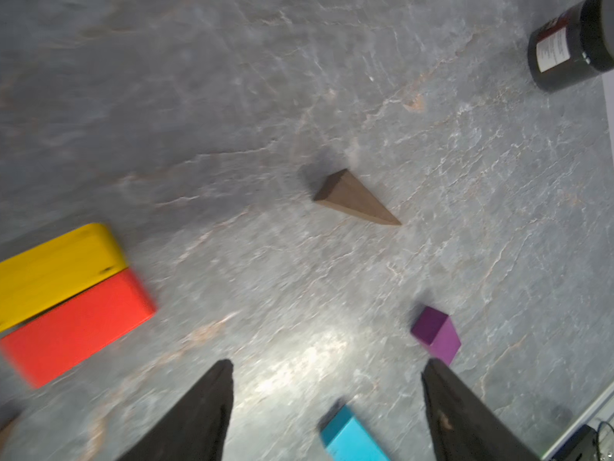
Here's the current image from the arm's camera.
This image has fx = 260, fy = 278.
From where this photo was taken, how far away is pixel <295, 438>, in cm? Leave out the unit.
20.0

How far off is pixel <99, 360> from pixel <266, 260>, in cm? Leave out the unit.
11.1

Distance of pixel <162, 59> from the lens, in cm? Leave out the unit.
16.6

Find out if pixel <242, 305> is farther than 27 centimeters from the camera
No.

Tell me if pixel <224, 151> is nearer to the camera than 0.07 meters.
No.

